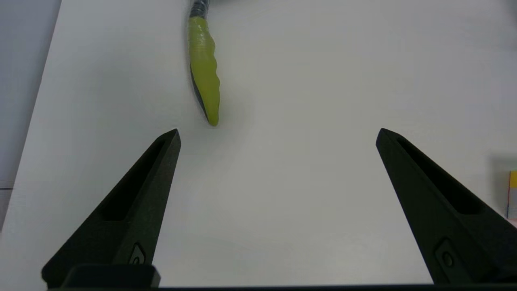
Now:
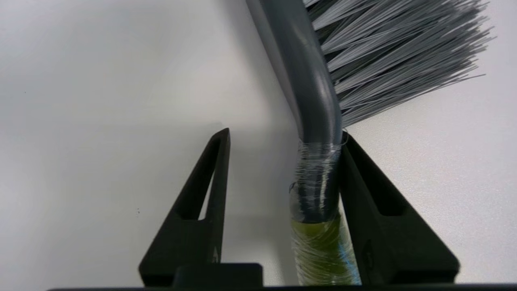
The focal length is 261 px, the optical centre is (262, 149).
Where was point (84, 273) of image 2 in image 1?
[94, 59]
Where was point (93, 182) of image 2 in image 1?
[105, 22]
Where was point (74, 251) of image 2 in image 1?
[91, 49]
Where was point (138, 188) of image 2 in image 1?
[125, 26]
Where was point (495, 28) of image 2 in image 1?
out of view
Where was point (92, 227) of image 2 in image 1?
[101, 40]
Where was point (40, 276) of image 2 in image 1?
[73, 59]
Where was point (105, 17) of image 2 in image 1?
out of view
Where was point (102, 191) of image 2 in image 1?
[109, 26]
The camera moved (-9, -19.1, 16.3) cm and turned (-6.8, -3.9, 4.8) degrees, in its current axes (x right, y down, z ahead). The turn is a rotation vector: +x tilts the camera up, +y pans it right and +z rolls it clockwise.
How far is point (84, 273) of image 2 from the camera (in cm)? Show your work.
Match in image 1: (94, 59)
Lens distortion: small
With the camera's turn undone = (94, 59) rotated by (6.8, 3.9, -4.8) degrees = (103, 41)
Disparity in y = 41 - 273 = -232 px
Pixels from centre = 41 - 149 = -108 px
Depth = (focal length * move down - pixels from centre * move ahead) / disparity = (261 * (-19.1) - (-108) * 16.3) / (-232) = (-4985.1 - (-1760.4)) / (-232) = -3224.7 / (-232) = 13.9 cm
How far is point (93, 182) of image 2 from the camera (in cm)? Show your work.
Match in image 1: (105, 22)
Lens distortion: small
With the camera's turn undone = (105, 22) rotated by (6.8, 3.9, -4.8) degrees = (108, 1)
Disparity in y = 1 - 182 = -181 px
Pixels from centre = 1 - 149 = -148 px
Depth = (focal length * move down - pixels from centre * move ahead) / disparity = (261 * (-19.1) - (-148) * 16.3) / (-181) = (-4985.1 - (-2412.4)) / (-181) = -2572.7 / (-181) = 14.2 cm
